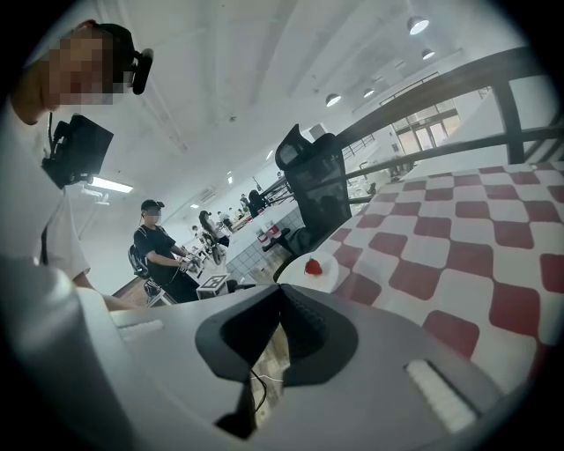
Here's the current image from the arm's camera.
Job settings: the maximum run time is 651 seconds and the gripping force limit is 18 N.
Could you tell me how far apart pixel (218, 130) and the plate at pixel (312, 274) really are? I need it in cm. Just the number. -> 465.3
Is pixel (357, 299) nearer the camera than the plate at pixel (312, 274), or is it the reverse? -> pixel (357, 299)
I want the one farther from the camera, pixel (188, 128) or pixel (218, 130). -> pixel (218, 130)
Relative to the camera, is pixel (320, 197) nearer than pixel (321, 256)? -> no
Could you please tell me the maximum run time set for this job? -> 651 seconds
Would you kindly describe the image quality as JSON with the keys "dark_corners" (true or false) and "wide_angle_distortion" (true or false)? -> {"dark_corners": true, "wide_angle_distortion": true}
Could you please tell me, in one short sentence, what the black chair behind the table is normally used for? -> It is normally used for sitting on.
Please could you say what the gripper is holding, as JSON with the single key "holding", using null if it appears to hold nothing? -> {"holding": null}
